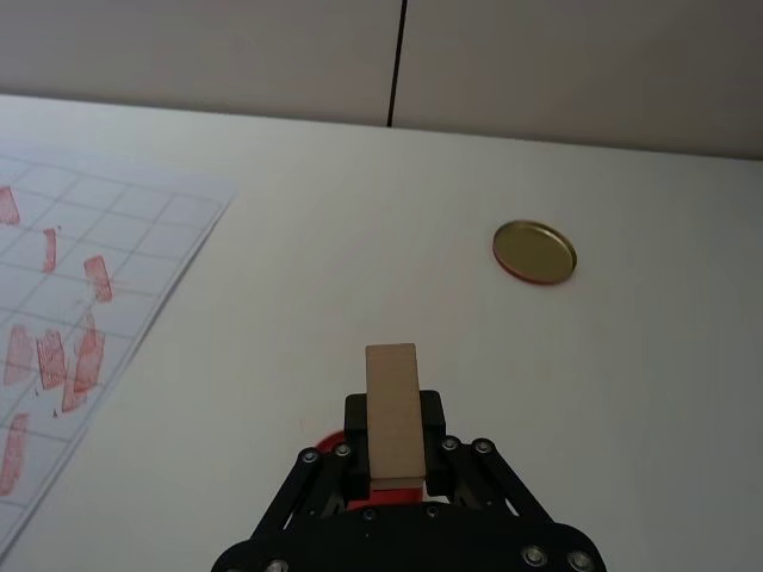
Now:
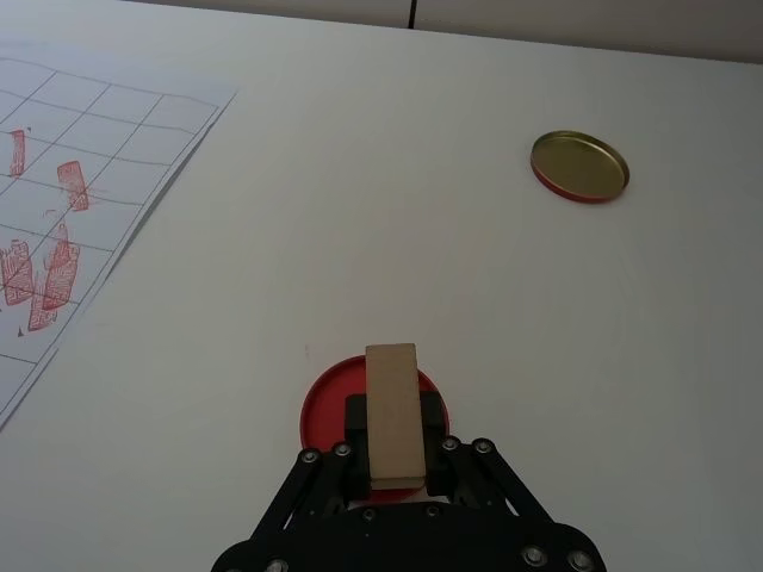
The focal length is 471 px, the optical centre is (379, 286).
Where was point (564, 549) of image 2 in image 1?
on the gripper
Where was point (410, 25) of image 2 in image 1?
[389, 124]
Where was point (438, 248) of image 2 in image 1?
[413, 329]
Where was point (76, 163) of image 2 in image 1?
[100, 258]
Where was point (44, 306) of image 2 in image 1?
[75, 389]
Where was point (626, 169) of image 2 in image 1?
[574, 254]
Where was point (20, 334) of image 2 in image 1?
[55, 415]
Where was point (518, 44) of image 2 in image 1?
[481, 141]
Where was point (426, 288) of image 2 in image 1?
hidden
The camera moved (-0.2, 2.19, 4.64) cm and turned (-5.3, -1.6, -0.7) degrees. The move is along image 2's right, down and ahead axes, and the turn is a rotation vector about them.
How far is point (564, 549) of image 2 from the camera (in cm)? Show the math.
Match in image 1: it moves with the camera, so can't triangulate
Depth ≈ 10.3 cm
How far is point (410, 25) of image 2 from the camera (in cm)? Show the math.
Match in image 1: (389, 124)
Lens distortion: small
With the camera's turn undone = (389, 124) rotated by (5.3, 1.6, 0.7) degrees = (405, 74)
Shift in y = 74 - 25 = 49 px
Pixels from centre = 74 - 286 = -212 px
Depth = (focal length * move down - pixels from centre * move ahead) / shift = (471 * 2.19 - (-212) * 4.64) / 49 = (1031.49 - (-983.68)) / 49 = 2015.17 / 49 = 41.1 cm
